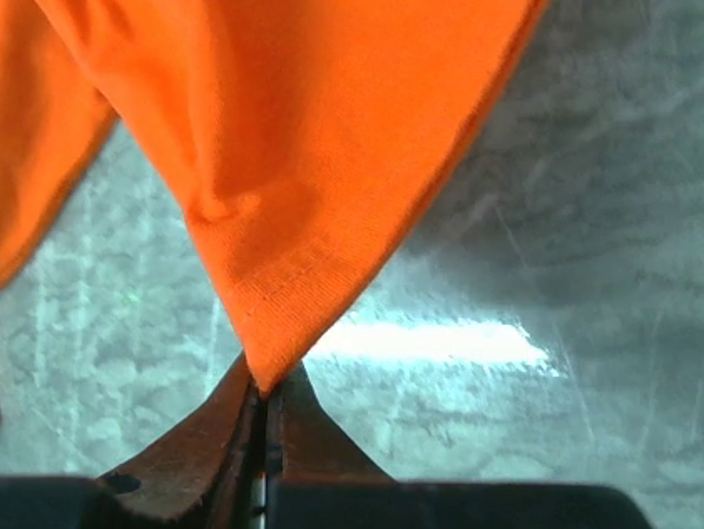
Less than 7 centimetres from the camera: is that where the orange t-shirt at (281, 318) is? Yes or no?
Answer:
No
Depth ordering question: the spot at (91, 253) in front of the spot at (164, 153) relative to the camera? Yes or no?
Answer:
No
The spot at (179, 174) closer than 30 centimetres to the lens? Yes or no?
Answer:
Yes
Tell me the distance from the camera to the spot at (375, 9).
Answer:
17.0 centimetres
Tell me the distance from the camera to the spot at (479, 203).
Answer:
17.7 centimetres
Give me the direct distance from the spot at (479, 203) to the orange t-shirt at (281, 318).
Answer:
7.2 centimetres
